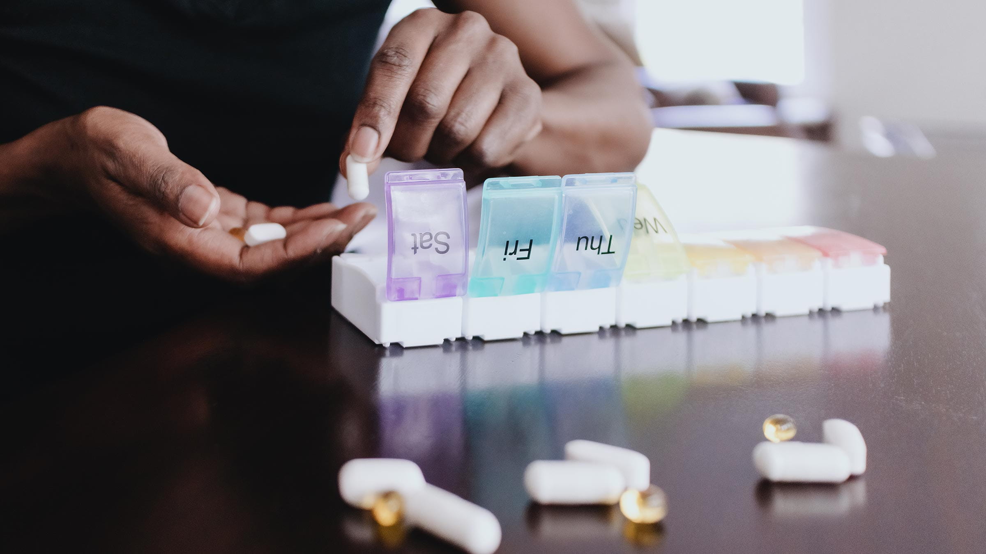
Query: What does the clear plastic lid @ x=426, y=234 measure across?
Result: 2.7 cm.
Query: how long is the blue pill compartment lid @ x=517, y=236 actually, not in the image
Result: 4.1 cm.
Query: Do you know how wide the blue pill compartment lid @ x=517, y=236 is?
Result: 2.6 cm.
Query: Give me the longest visible dimension of the clear plastic lid @ x=426, y=234.
Result: 4.2 cm.
Query: Depth reading at the pill organizer @ x=584, y=263?
Result: 41.9 cm.
